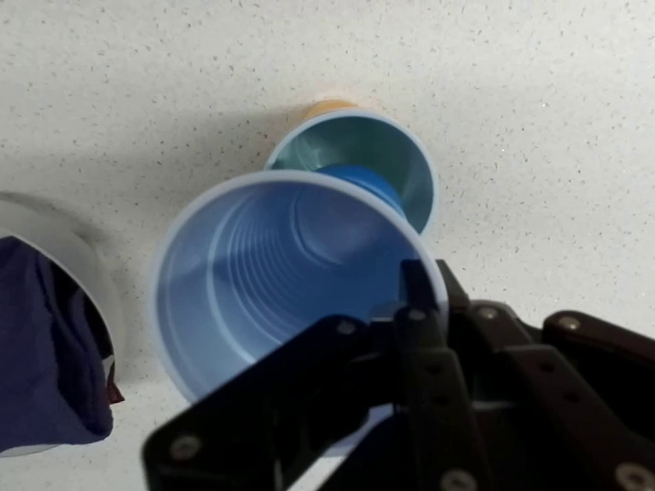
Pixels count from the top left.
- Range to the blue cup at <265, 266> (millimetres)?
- 223 mm
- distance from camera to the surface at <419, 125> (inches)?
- 14.5 in
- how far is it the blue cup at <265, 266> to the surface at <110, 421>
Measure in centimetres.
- 20.7 cm
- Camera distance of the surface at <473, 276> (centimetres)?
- 42.4 cm
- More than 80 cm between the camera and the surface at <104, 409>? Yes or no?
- no
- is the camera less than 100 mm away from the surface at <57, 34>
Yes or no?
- no
